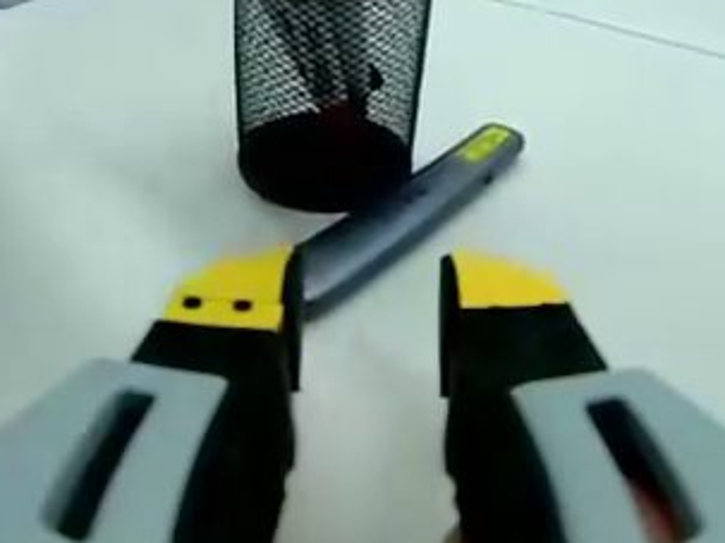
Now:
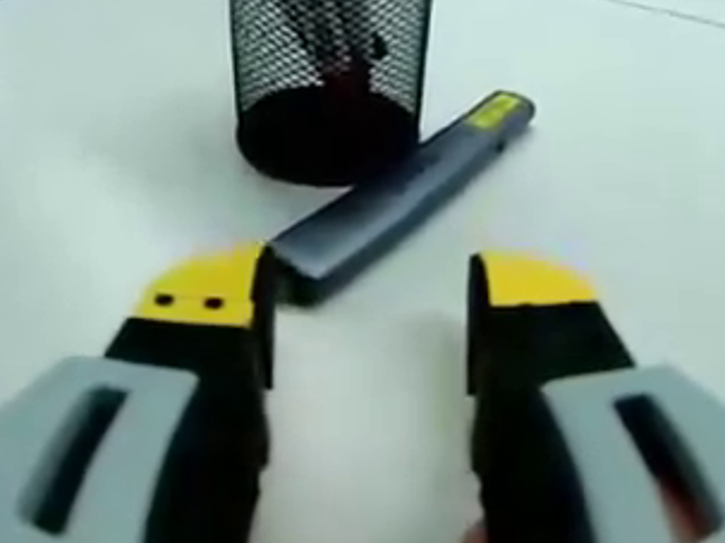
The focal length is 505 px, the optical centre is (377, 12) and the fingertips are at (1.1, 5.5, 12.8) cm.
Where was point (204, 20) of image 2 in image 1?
[207, 40]
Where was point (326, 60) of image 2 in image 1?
[324, 98]
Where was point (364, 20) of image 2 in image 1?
[361, 61]
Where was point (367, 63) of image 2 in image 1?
[362, 99]
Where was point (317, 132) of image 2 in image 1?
[314, 160]
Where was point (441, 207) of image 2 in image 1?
[429, 236]
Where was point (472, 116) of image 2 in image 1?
[463, 148]
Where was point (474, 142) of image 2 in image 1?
[464, 174]
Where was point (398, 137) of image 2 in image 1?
[391, 166]
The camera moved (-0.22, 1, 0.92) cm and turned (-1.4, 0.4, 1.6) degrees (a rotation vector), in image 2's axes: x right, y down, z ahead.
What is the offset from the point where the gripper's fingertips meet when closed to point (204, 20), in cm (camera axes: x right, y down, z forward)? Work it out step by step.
Same point in image 1: (207, 40)
Lens distortion: too large to triangulate
Depth ≈ 35.4 cm
Right of the camera ≈ -12.6 cm
Down from the camera ≈ 0.6 cm
From the fingertips = (right, down, depth) - fingertips = (-12.6, 0.6, 35.4) - (1.1, 5.5, 12.8) = (-13.7, -4.9, 22.6) cm
Between the fingers? no
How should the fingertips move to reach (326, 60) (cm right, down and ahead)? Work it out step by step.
Same point in image 1: (324, 98)
Lens distortion: small
Corrected for the turn = (324, 98) rotated by (1.4, -0.4, -1.6) degrees = (323, 87)
Shift in y = 87 - 60 = 27 px
Pixels from centre = 87 - 12 = 75 px
Depth = (focal length * move down - pixels from centre * move ahead) / shift = (505 * 1 - 75 * 0.92) / 27 = (505 - 69) / 27 = 436 / 27 = 16.1 cm
Right of the camera = (x - centre x) * depth / focal length = (326 - 377) * 16.1 / 505 = -1.6 cm
Down from the camera = (y - centre y) * depth / focal length = (60 - 12) * 16.1 / 505 = 1.5 cm
From the fingertips = (right, down, depth) - fingertips = (-1.6, 1.5, 16.1) - (1.1, 5.5, 12.8) = (-2.7, -4.0, 3.3) cm
Between the fingers? no
